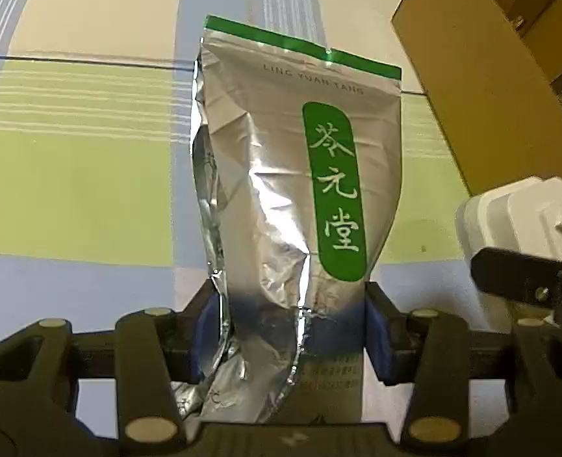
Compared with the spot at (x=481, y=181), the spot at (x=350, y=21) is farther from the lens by 0.08 m.
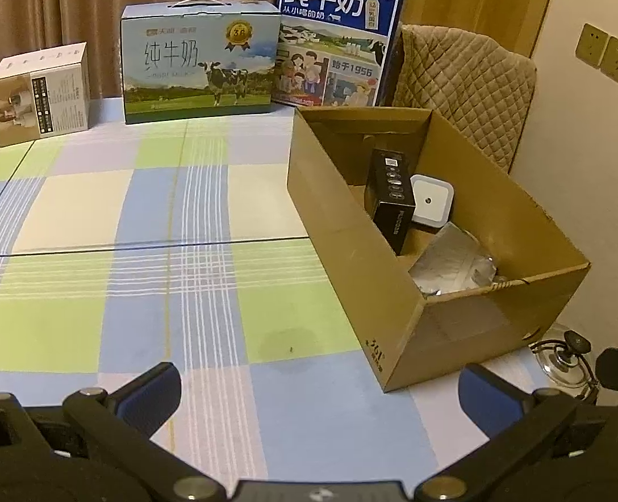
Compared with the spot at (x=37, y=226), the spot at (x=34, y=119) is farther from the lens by 0.12 m.
